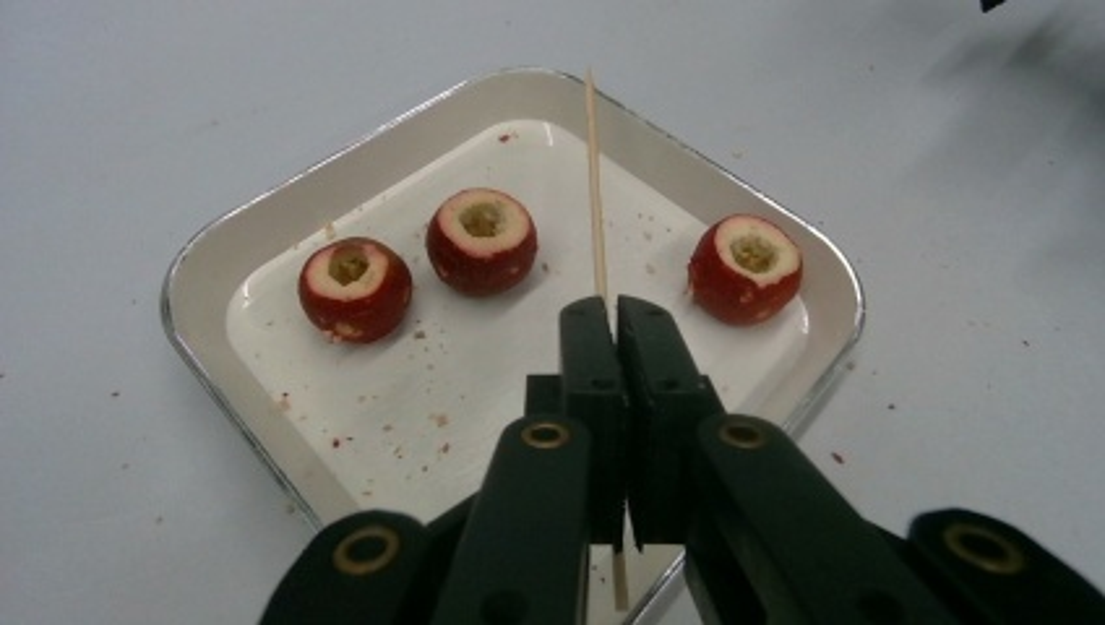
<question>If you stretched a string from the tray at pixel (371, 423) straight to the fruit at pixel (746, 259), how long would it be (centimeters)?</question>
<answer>roughly 11 cm</answer>
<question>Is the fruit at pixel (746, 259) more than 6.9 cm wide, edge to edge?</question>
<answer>no</answer>
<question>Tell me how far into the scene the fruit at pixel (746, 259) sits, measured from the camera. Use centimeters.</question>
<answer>roughly 16 cm</answer>
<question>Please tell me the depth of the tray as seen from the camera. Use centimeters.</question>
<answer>roughly 15 cm</answer>
